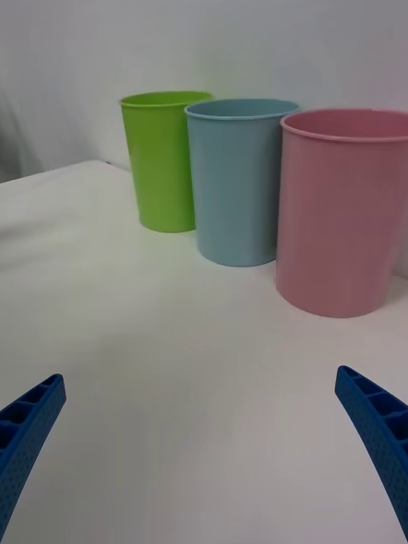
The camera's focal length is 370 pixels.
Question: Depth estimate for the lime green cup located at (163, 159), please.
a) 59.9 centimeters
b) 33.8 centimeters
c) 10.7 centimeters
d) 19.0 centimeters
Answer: a

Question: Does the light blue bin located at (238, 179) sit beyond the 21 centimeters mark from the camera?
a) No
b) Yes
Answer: b

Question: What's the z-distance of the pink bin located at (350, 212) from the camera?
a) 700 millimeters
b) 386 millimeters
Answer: b

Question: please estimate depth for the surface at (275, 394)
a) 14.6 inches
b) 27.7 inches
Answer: a

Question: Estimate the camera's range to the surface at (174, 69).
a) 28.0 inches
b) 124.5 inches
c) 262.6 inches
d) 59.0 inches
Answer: a

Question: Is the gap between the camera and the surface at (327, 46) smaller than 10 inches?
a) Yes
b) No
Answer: b

